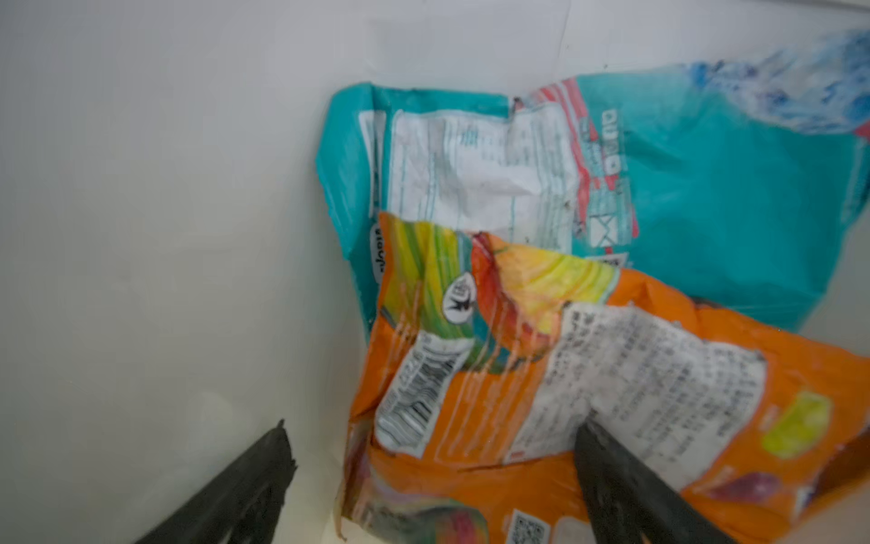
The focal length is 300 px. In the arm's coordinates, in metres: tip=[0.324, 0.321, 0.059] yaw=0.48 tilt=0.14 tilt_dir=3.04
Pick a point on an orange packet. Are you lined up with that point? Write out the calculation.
Orange packet: pixel (588, 377)
Spot straight below the gripper: (435, 444)
Offset right in the image ≈ 0.038 m
Offset up in the image ≈ 0.033 m
Image right, in the arm's axes = (cos(yaw), sin(yaw)) = (cos(0.48), sin(0.48)) = (0.887, 0.462)
Image up, in the arm's axes = (-sin(yaw), cos(yaw)) = (-0.462, 0.887)
Move = offset right * image right + offset up * image up = 0.038 * (0.887, 0.462) + 0.033 * (-0.462, 0.887) = (0.018, 0.047) m
Target = tip + move = (0.324, 0.321) + (0.018, 0.047) = (0.342, 0.368) m
Distance to move = sqrt(0.018^2 + 0.047^2) = 0.050 m
Lined up (within 0.02 m)? 0.050 >= 0.02, so no
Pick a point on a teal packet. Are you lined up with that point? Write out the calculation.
Teal packet: pixel (706, 189)
Spot straight below the gripper: (435, 444)
Offset right in the image ≈ 0.071 m
Offset up in the image ≈ 0.071 m
Image right, in the arm's axes = (cos(yaw), sin(yaw)) = (cos(0.48), sin(0.48)) = (0.887, 0.462)
Image up, in the arm's axes = (-sin(yaw), cos(yaw)) = (-0.462, 0.887)
Move = offset right * image right + offset up * image up = 0.071 * (0.887, 0.462) + 0.071 * (-0.462, 0.887) = (0.030, 0.096) m
Target = tip + move = (0.324, 0.321) + (0.030, 0.096) = (0.354, 0.417) m
Distance to move = sqrt(0.030^2 + 0.096^2) = 0.101 m
Lined up (within 0.02 m)? 0.101 >= 0.02, so no
